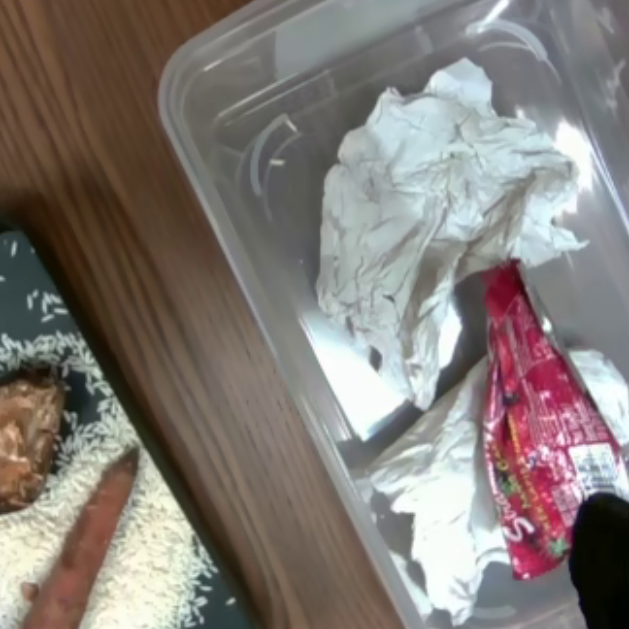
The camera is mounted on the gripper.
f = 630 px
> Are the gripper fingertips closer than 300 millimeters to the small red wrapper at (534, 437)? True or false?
true
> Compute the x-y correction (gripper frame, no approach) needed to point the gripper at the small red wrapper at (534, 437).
right by 113 millimeters / down by 103 millimeters
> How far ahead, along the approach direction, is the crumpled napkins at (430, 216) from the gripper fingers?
around 199 millimeters
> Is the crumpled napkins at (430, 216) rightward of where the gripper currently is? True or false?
true
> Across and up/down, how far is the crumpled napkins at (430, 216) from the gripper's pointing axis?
right by 70 millimeters / down by 21 millimeters
